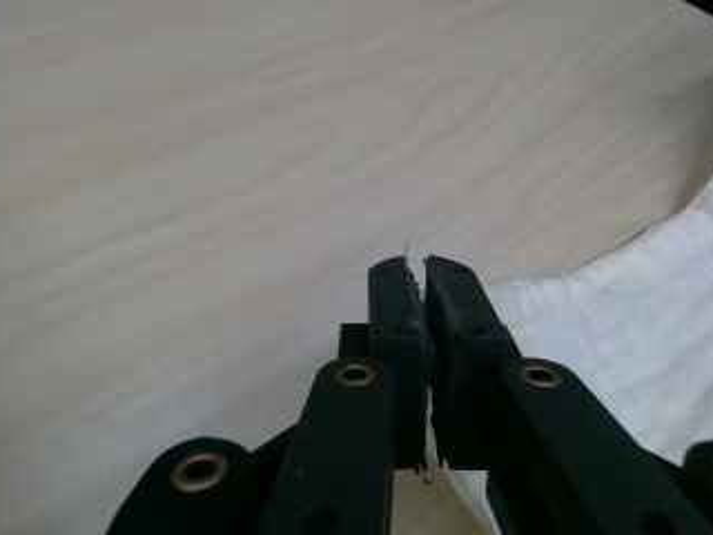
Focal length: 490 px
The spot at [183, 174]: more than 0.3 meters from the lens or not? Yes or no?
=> no
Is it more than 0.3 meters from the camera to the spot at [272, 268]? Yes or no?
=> no
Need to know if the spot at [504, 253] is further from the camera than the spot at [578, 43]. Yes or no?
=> no
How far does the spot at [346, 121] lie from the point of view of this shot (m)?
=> 0.230
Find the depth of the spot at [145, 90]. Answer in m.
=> 0.230
